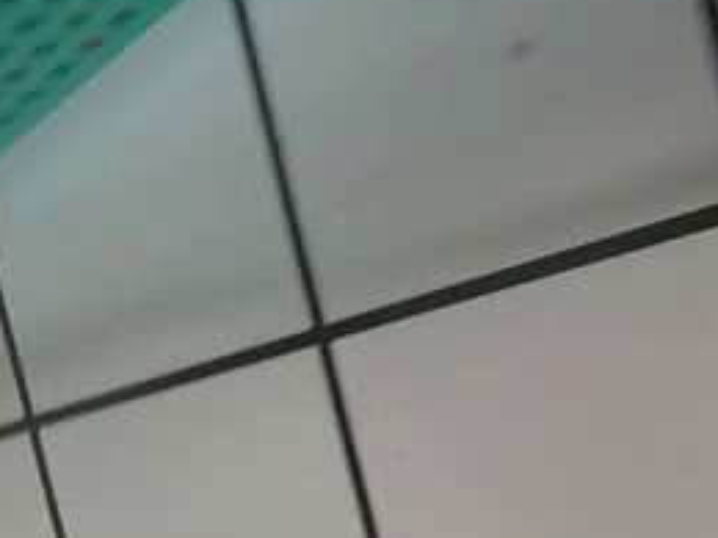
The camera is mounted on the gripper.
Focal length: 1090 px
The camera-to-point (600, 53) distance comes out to 205 millimeters.
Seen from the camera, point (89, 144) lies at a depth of 282 millimeters.
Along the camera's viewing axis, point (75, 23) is 233 millimeters out.
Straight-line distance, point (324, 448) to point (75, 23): 101 millimeters.
